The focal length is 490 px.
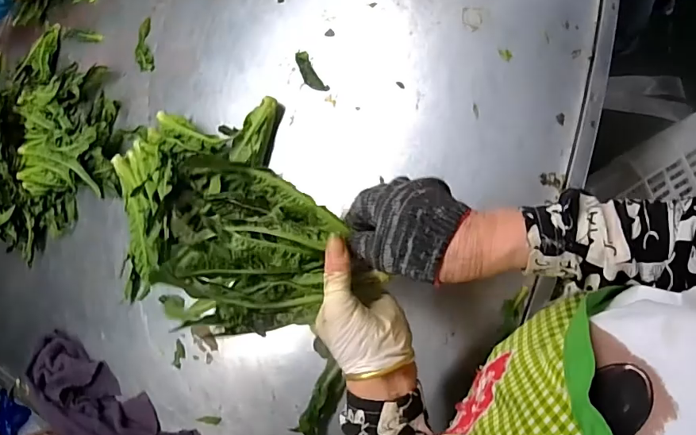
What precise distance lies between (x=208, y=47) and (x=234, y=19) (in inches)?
2.03

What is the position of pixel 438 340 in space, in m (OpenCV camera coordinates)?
(0.102, 0.136, 0.525)

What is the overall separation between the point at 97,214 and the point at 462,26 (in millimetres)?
576

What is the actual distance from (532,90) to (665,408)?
0.415 metres

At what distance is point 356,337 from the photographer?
0.379 metres

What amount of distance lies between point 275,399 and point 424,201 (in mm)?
357

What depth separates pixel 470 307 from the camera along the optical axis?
0.546 m

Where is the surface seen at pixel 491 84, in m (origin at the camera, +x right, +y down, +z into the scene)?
(0.165, -0.155, 0.530)

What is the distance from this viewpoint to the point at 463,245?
0.357 m

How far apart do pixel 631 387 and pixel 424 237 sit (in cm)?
19.2

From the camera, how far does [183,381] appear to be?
0.618 meters

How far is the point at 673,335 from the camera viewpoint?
0.206 metres

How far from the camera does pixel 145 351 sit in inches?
24.97

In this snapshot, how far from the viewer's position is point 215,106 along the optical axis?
619 mm

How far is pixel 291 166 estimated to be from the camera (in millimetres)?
592

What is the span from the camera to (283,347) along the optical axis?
60.5 cm

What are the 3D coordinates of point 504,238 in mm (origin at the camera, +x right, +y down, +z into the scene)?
(119, 14, 357)
